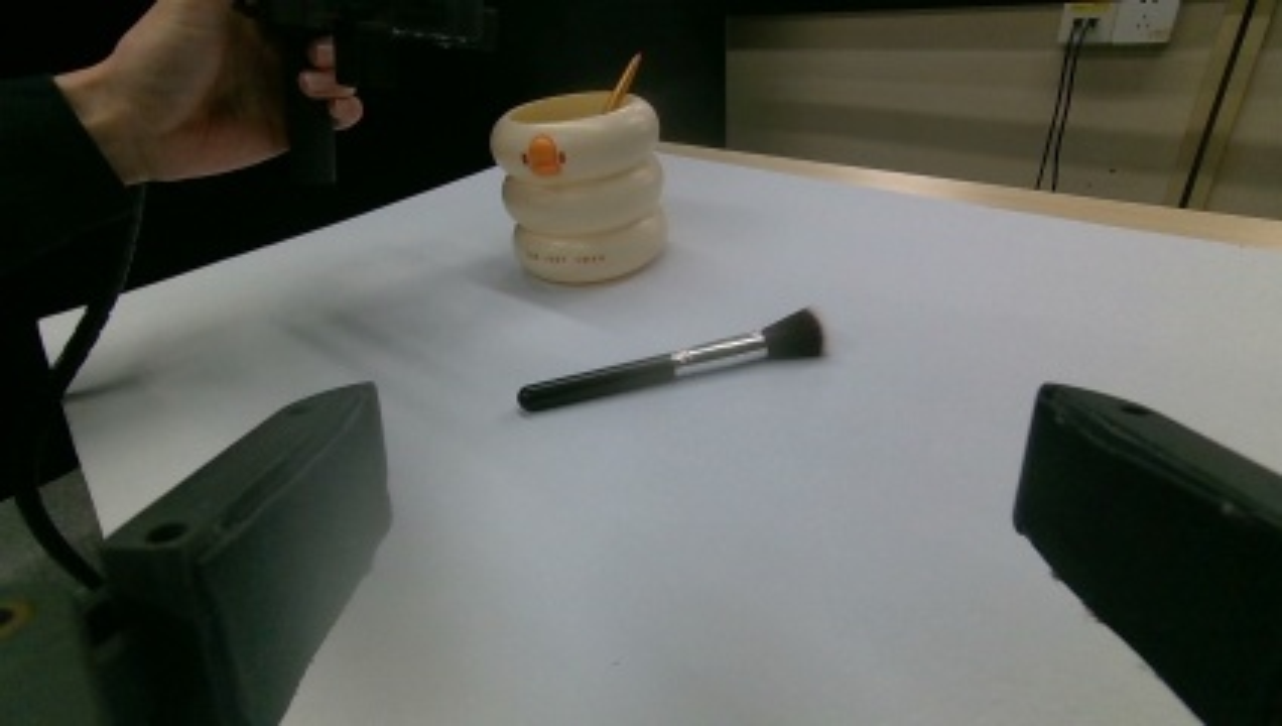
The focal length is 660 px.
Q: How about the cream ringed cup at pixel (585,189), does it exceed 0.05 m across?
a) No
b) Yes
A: b
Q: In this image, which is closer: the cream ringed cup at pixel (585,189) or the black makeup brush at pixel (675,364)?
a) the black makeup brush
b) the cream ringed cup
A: a
